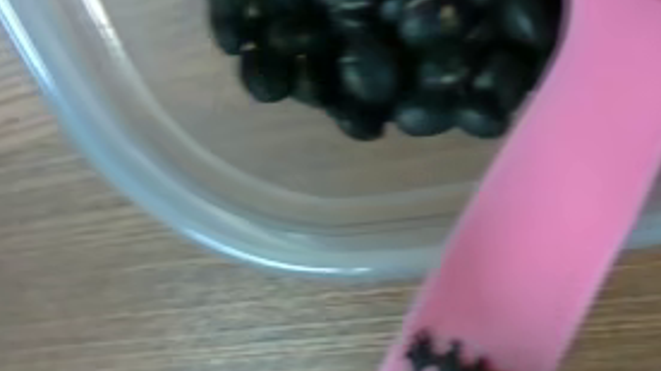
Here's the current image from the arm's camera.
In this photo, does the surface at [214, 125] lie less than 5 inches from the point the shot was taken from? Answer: No
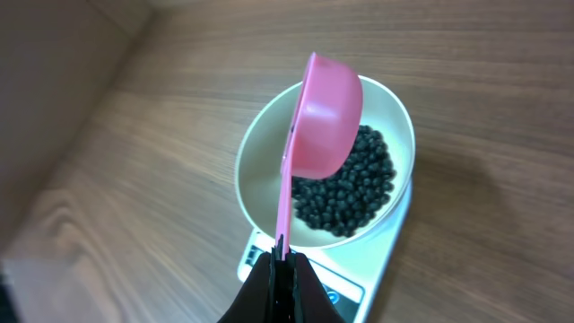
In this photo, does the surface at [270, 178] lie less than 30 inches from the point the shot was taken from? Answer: Yes
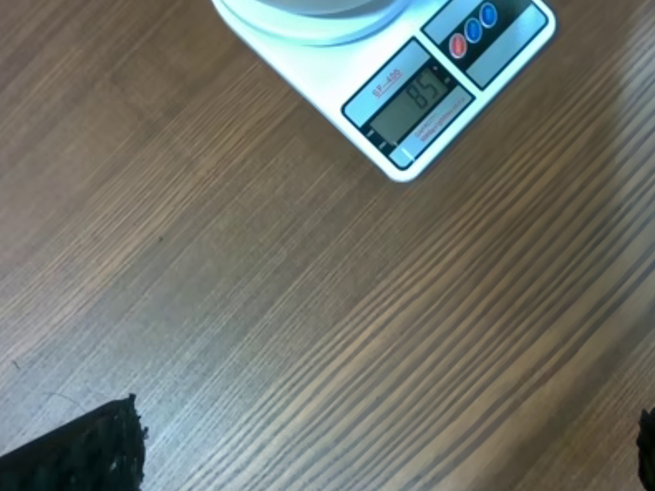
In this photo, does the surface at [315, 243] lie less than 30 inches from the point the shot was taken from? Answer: Yes
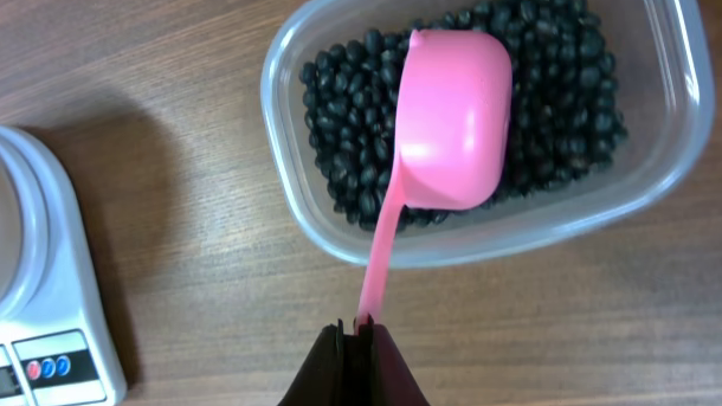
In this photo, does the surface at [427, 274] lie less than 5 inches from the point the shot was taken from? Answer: No
